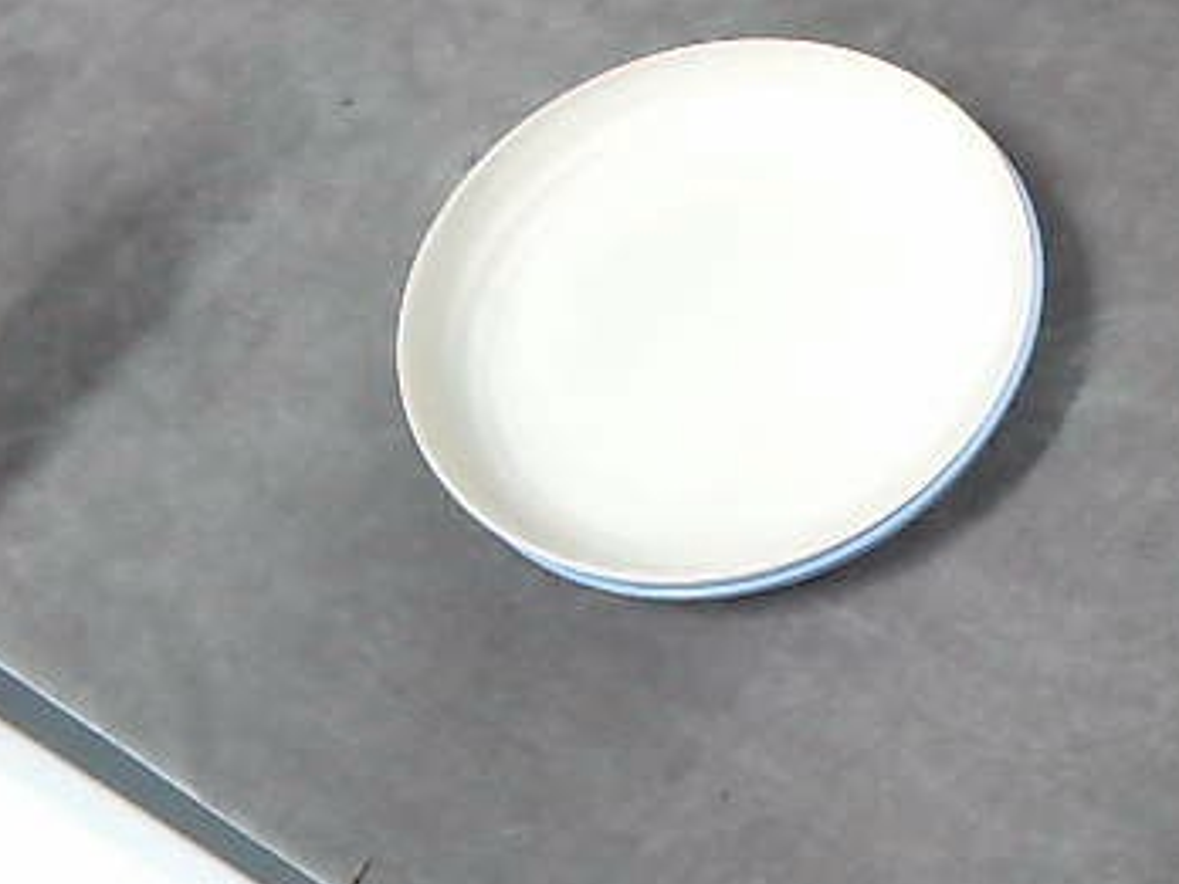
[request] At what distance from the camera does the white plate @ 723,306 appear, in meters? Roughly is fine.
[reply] 0.50 meters from the camera.
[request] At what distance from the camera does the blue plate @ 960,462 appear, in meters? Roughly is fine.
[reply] 0.43 meters from the camera.
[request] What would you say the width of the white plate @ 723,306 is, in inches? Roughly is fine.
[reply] 8 inches, roughly.
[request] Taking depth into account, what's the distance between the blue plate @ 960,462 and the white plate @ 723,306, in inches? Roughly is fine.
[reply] Roughly 4 inches in a straight line.
